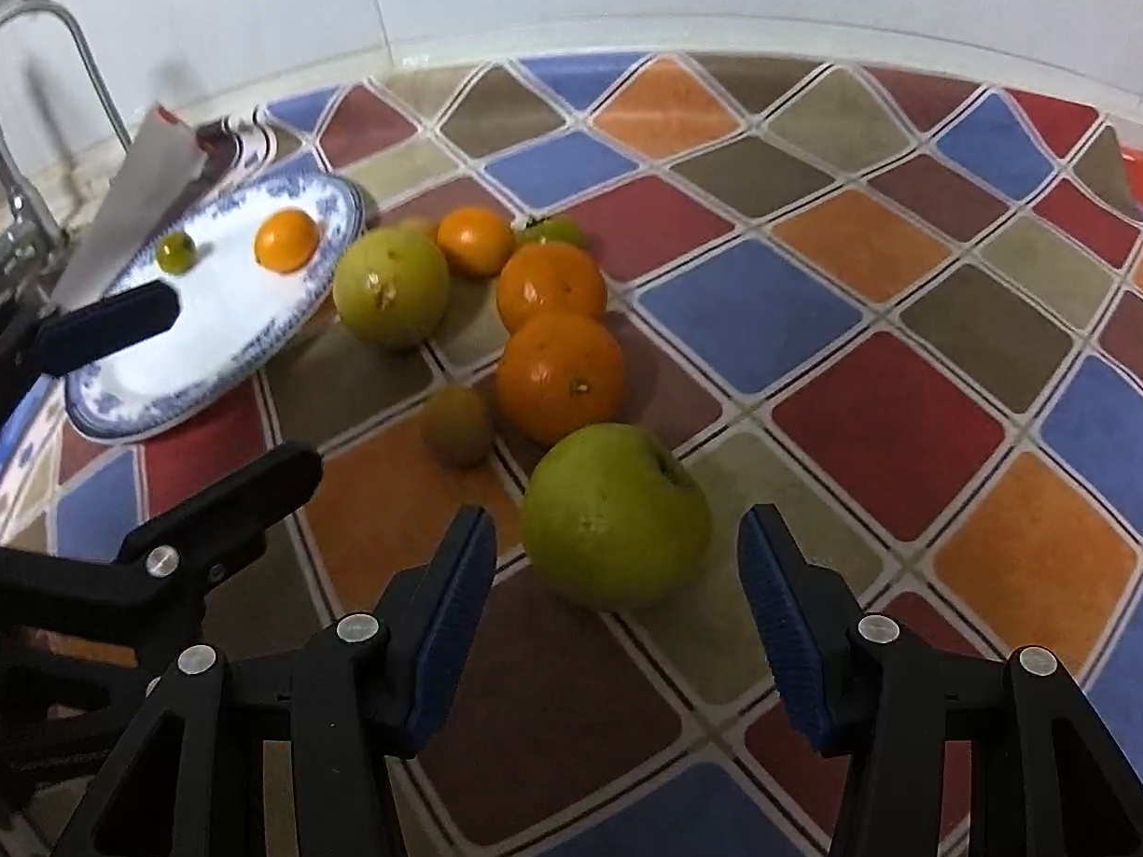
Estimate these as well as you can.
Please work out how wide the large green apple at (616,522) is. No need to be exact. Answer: 5 cm.
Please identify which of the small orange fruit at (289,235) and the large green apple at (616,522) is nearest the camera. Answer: The large green apple.
